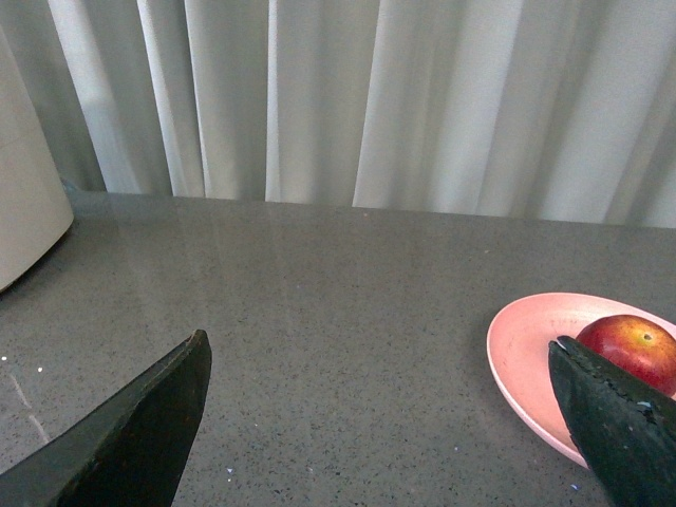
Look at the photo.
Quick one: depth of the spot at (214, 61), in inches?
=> roughly 24.3 in
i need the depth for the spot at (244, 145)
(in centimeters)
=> roughly 71.3 cm
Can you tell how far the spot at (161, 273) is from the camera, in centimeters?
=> roughly 56.7 cm
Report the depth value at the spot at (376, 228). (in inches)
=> roughly 26.5 in
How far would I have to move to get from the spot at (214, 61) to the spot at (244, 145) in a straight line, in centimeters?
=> roughly 13.9 cm
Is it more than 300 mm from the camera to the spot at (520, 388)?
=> yes
